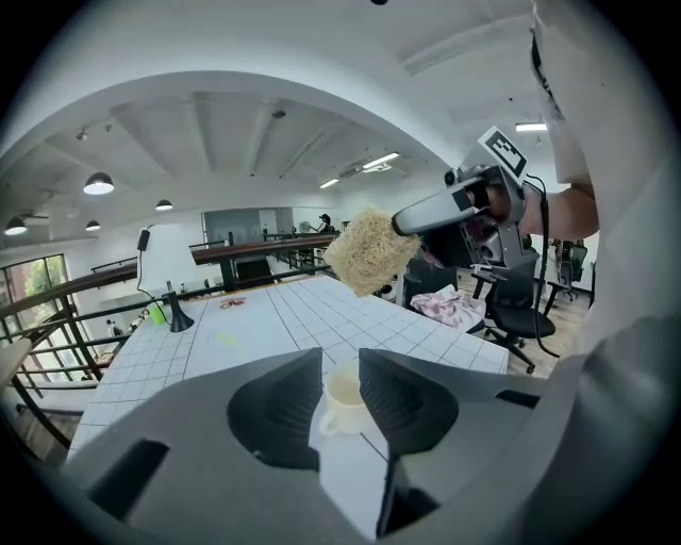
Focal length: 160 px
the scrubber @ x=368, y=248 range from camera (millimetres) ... 156
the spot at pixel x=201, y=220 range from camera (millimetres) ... 4494
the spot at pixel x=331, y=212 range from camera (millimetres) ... 6494
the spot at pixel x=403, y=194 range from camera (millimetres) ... 4590
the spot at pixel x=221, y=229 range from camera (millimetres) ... 4877
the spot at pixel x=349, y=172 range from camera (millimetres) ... 4633
